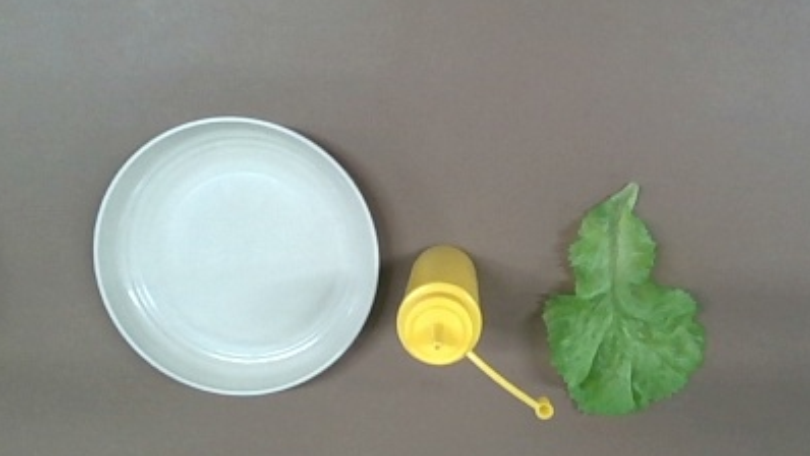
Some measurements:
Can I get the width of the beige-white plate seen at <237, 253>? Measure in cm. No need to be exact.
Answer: 20 cm
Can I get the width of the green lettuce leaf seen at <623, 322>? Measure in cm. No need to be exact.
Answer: 9 cm
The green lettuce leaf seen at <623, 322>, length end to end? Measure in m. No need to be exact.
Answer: 0.14 m
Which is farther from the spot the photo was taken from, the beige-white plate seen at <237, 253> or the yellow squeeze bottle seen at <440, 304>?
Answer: the beige-white plate
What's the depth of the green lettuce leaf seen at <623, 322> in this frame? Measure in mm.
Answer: 577 mm
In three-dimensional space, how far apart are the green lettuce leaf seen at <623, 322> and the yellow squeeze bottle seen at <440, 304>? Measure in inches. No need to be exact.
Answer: 8 in
